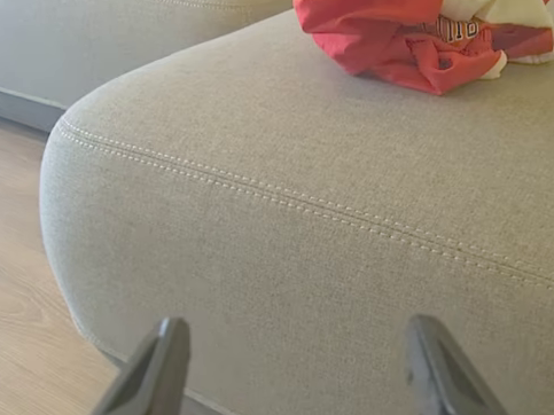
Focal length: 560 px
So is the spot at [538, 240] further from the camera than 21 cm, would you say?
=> Yep.
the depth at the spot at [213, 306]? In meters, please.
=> The distance from the camera to the spot at [213, 306] is 0.419 m.
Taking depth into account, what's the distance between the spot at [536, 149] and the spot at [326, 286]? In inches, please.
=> From the spot at [536, 149] to the spot at [326, 286] it is 6.3 in.
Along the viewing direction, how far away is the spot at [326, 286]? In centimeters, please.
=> The distance from the camera to the spot at [326, 286] is 35.4 cm.
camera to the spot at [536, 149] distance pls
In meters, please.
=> Relative to the camera, the spot at [536, 149] sits at a depth of 0.354 m.
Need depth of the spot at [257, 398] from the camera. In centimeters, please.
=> The z-distance from the camera to the spot at [257, 398] is 44.1 cm.
